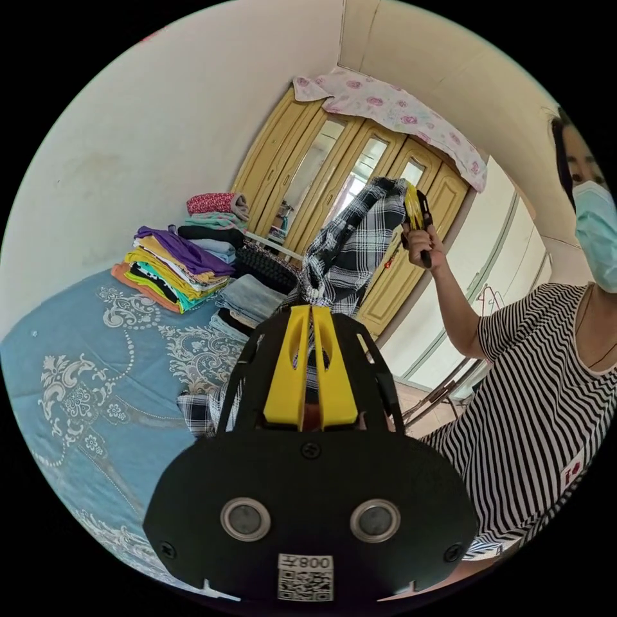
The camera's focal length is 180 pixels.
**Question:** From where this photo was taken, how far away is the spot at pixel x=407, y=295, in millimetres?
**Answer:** 1665 millimetres or so.

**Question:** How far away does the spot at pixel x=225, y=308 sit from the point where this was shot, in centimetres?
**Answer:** That's 67.5 centimetres.

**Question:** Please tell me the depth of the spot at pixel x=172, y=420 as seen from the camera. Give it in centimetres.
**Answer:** 33.6 centimetres, roughly.

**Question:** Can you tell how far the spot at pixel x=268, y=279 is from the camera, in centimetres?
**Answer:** 100.2 centimetres, roughly.

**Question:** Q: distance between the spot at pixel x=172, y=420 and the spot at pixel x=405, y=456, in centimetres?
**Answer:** Looks like 53.7 centimetres.

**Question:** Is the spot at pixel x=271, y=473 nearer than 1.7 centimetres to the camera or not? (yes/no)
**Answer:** no

